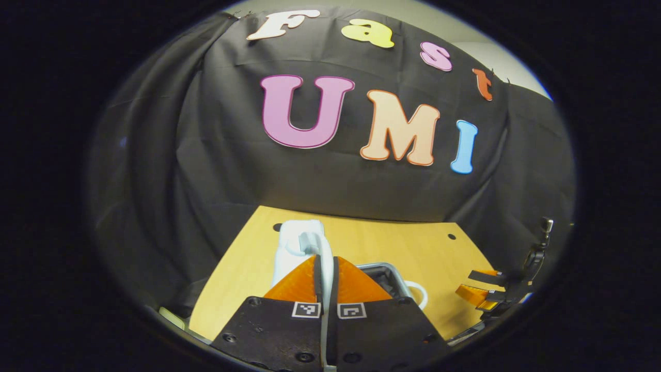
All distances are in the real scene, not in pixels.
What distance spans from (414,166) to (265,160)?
577 millimetres

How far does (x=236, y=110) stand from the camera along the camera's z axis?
46.8cm

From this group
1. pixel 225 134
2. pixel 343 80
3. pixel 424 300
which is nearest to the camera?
pixel 424 300

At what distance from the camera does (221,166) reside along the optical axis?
590mm

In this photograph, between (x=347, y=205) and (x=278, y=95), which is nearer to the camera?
(x=278, y=95)

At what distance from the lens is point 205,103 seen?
0.43 metres

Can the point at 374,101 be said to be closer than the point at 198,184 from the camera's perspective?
Yes

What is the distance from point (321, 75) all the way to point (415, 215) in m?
0.78

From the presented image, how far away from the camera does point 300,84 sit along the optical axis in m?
0.43

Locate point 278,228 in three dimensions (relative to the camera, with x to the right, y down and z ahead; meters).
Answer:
(-0.200, 0.169, 0.597)

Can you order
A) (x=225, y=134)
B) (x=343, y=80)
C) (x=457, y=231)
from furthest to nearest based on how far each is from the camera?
(x=457, y=231), (x=225, y=134), (x=343, y=80)

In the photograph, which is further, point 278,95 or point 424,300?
point 278,95

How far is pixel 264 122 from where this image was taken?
1.638ft

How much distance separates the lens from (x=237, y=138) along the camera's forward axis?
0.53 m

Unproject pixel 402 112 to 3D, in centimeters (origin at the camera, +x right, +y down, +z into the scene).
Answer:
(25.0, -30.6, 47.9)

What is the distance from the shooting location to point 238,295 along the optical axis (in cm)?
29.9

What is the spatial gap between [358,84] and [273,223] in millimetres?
654

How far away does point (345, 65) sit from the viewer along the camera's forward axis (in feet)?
1.30

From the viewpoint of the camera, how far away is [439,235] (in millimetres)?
651

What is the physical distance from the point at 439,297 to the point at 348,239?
0.42m

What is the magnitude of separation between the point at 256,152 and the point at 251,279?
0.49 m

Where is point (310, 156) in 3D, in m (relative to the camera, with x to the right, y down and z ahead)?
(-0.069, -0.133, 0.571)

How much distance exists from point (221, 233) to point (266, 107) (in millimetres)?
732
